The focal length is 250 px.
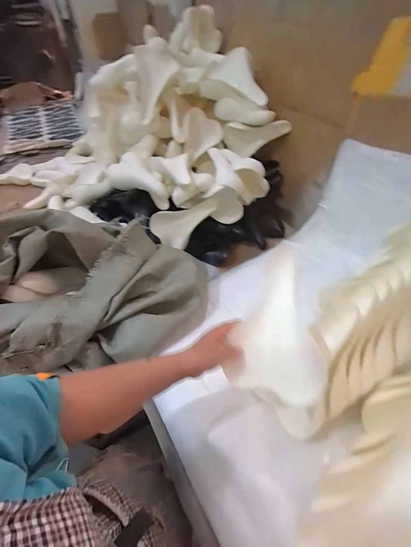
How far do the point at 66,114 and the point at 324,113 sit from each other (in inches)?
73.70

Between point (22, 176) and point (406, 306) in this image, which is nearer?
point (406, 306)

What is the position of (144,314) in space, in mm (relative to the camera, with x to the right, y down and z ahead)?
(-153, 103, 631)

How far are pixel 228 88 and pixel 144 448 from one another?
5.229 ft

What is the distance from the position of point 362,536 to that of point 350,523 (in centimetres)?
1.7

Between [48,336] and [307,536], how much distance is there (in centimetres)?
60.2

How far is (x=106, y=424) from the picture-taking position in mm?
365

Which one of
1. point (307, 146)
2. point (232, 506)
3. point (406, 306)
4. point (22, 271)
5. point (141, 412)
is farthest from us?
point (141, 412)

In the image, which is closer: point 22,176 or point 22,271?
point 22,271

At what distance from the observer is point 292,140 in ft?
3.396

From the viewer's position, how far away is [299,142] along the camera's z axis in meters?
1.039

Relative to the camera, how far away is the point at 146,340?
0.651 meters

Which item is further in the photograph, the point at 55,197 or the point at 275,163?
the point at 55,197

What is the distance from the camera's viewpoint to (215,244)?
1019 millimetres

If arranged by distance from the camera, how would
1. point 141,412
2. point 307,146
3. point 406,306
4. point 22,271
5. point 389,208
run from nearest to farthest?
point 406,306, point 22,271, point 389,208, point 307,146, point 141,412

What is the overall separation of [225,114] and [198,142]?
0.179 m

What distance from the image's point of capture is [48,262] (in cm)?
78.5

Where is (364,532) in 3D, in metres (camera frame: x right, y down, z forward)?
(0.216, 0.352, 0.342)

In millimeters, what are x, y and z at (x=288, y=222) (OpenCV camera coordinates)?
(382, -235, 1161)

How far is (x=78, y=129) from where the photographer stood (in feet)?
5.735

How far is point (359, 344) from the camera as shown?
480 millimetres

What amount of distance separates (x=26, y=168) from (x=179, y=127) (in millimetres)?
1002

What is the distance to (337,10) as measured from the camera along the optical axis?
1.004 metres
